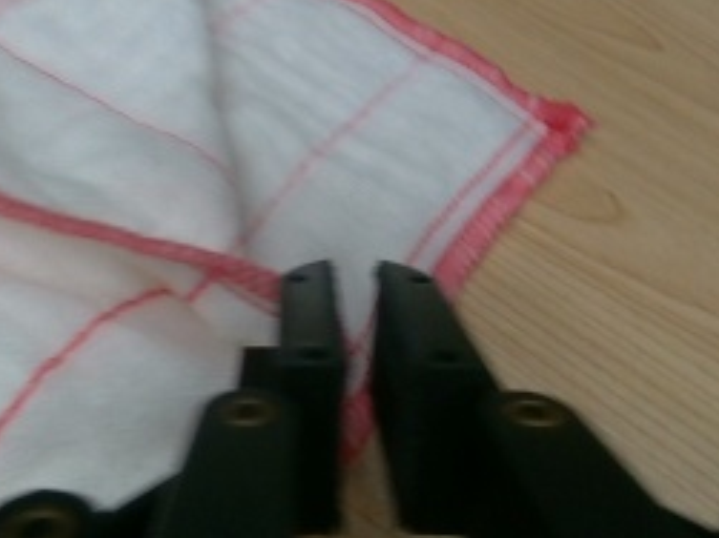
- Which one is closer to the lens, the surface at (562, 107) or the surface at (511, 339), in this image?
- The surface at (511, 339).
- Which one is closer to the lens, the surface at (694, 364) or the surface at (485, 104), in this image?
- The surface at (694, 364).
- Which one is closer to the lens, the surface at (514, 439) or the surface at (711, 499), in this image?
- The surface at (514, 439).
